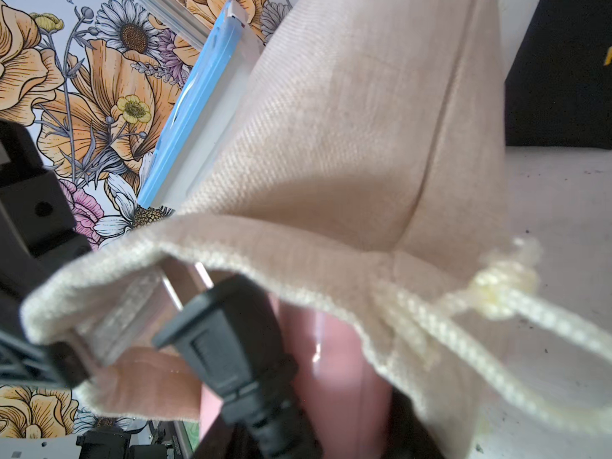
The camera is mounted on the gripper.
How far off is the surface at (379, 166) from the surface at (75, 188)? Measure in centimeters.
I'd say 71.6 centimeters.

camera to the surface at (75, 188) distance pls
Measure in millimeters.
Maybe 598 millimeters.

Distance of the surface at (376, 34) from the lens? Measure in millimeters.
Somewhere near 95 millimeters.

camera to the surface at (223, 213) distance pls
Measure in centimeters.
That's 7.4 centimeters.

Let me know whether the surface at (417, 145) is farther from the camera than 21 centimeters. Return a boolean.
False

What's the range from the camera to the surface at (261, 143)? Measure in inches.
It's roughly 3.1 inches from the lens.

